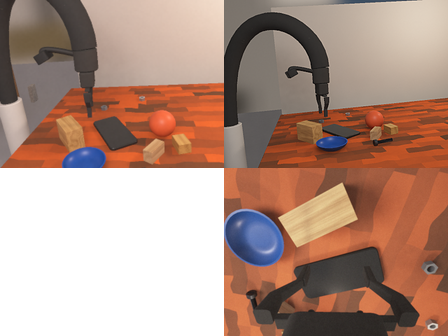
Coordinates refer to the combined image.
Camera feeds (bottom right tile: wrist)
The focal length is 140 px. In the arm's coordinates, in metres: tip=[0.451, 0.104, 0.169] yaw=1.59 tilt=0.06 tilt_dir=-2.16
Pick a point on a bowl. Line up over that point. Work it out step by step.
Bowl: at (253, 237)
Going straight down, the gripper lands at: (339, 247)
Error right in the image ≈ -0.146 m
Error up in the image ≈ 0.014 m
Image right, in the arm's axes = (cos(yaw), sin(yaw)) = (cos(1.59), sin(1.59)) = (-0.019, 1.000)
Image up, in the arm's axes = (-sin(yaw), cos(yaw)) = (-1.000, -0.019)
Move = error right × image right + error up × image up = -0.146 × (-0.019, 1.000) + 0.014 × (-1.000, -0.019) = (-0.011, -0.146) m
Target = tip + move = (0.451, 0.104) + (-0.011, -0.146) = (0.440, -0.042) m
Distance to move = √((-0.011)² + (-0.146)²) = 0.146 m
Lined up before moving (within 0.02 m)? 0.146 ≥ 0.02, so no
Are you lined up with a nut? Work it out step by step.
Nut: at (431, 269)
Going straight down, the gripper lands at: (339, 247)
Error right in the image ≈ 0.157 m
Error up in the image ≈ -0.033 m
Image right, in the arm's axes = (cos(yaw), sin(yaw)) = (cos(1.59), sin(1.59)) = (-0.019, 1.000)
Image up, in the arm's axes = (-sin(yaw), cos(yaw)) = (-1.000, -0.019)
Move = error right × image right + error up × image up = 0.157 × (-0.019, 1.000) + (-0.033) × (-1.000, -0.019) = (0.030, 0.158) m
Target = tip + move = (0.451, 0.104) + (0.030, 0.158) = (0.481, 0.262) m
Distance to move = √(0.030² + 0.158²) = 0.161 m
Lined up (within 0.02 m)? 0.161 ≥ 0.02, so no
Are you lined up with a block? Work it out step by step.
Block: at (319, 216)
Going straight down, the gripper lands at: (339, 247)
Error right in the image ≈ -0.022 m
Error up in the image ≈ 0.061 m
Image right, in the arm's axes = (cos(yaw), sin(yaw)) = (cos(1.59), sin(1.59)) = (-0.019, 1.000)
Image up, in the arm's axes = (-sin(yaw), cos(yaw)) = (-1.000, -0.019)
Move = error right × image right + error up × image up = -0.022 × (-0.019, 1.000) + 0.061 × (-1.000, -0.019) = (-0.061, -0.023) m
Target = tip + move = (0.451, 0.104) + (-0.061, -0.023) = (0.390, 0.081) m
Distance to move = √((-0.061)² + (-0.023)²) = 0.065 m
Lined up (within 0.02 m)? 0.065 ≥ 0.02, so no
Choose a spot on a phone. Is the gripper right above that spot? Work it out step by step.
Phone: at (341, 272)
Going straight down, the gripper lands at: (339, 247)
Error right in the image ≈ 0.005 m
Error up in the image ≈ -0.046 m
Image right, in the arm's axes = (cos(yaw), sin(yaw)) = (cos(1.59), sin(1.59)) = (-0.019, 1.000)
Image up, in the arm's axes = (-sin(yaw), cos(yaw)) = (-1.000, -0.019)
Move = error right × image right + error up × image up = 0.005 × (-0.019, 1.000) + (-0.046) × (-1.000, -0.019) = (0.046, 0.006) m
Target = tip + move = (0.451, 0.104) + (0.046, 0.006) = (0.497, 0.110) m
Distance to move = √(0.046² + 0.006²) = 0.046 m
Lined up (within 0.02 m)? 0.046 ≥ 0.02, so no
